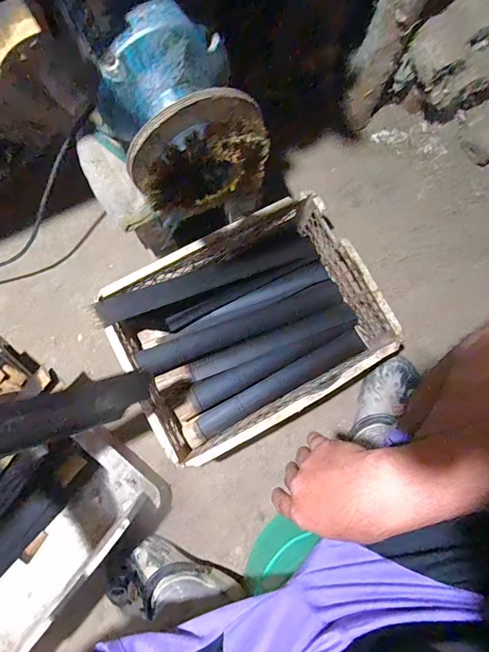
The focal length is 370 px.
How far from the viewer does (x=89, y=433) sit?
0.63 m

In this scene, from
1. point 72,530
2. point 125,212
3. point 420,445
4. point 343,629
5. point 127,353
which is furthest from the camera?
point 72,530

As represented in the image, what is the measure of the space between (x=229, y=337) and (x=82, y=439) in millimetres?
311

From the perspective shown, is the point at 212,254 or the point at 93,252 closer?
the point at 212,254

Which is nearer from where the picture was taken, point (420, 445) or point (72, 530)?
point (420, 445)

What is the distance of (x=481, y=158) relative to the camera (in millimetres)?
780

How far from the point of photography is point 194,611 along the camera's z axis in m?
0.54

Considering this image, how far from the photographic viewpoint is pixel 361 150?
79.4 cm

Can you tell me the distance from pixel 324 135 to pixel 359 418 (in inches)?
22.12

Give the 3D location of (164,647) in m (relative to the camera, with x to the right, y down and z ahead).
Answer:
(-0.082, 0.328, 0.380)

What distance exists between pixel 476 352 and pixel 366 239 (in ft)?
1.50

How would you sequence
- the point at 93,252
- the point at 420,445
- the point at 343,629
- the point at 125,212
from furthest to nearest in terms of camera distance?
the point at 93,252 > the point at 125,212 > the point at 343,629 > the point at 420,445

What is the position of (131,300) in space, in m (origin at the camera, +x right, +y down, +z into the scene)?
(-0.198, -0.045, 0.653)

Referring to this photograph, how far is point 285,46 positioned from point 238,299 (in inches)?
17.28

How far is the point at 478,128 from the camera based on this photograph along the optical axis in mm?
763

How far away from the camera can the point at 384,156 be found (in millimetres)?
798

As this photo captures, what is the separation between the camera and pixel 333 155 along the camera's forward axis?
77.7cm

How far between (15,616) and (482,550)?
72.2 cm

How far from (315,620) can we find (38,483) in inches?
19.96

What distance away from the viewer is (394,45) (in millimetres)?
608

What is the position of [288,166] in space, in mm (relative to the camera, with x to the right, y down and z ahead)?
(93, -334, 778)

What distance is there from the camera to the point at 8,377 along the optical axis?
584 mm

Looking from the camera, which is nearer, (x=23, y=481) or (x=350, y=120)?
(x=23, y=481)
